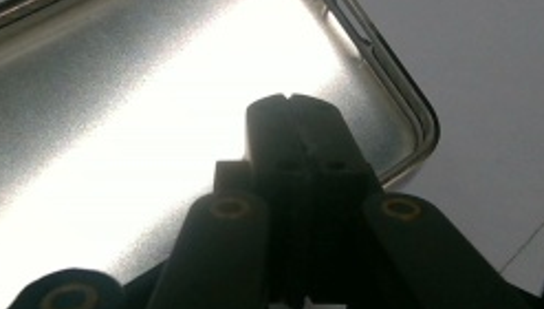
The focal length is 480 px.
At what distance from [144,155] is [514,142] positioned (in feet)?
0.300

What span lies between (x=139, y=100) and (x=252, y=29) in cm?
3.3

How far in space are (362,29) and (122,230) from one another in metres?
0.077

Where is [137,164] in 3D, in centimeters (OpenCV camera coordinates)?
(-3.1, 0.2, 10.8)

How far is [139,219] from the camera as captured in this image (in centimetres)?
10.5

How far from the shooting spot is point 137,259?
0.337ft

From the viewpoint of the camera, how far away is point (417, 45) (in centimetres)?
12.6

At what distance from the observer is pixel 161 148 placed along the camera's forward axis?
10.9 cm

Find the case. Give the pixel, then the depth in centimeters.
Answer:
[120,102], 11.1 centimeters

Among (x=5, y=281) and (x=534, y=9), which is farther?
(x=534, y=9)

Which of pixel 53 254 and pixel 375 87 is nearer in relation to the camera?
pixel 53 254

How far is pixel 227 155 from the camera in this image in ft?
0.366

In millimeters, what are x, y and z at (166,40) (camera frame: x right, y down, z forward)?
(-26, -27, 116)

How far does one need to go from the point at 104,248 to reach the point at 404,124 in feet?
0.250

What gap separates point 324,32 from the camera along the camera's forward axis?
12.3cm

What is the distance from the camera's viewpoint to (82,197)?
0.342 feet

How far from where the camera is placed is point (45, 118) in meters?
0.107
